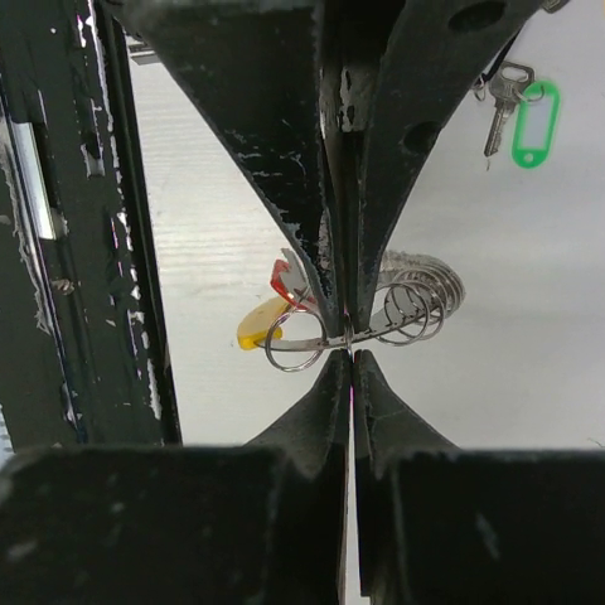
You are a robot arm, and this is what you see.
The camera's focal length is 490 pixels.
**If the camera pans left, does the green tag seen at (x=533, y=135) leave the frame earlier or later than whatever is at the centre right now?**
earlier

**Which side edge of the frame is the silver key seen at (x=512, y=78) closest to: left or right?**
right

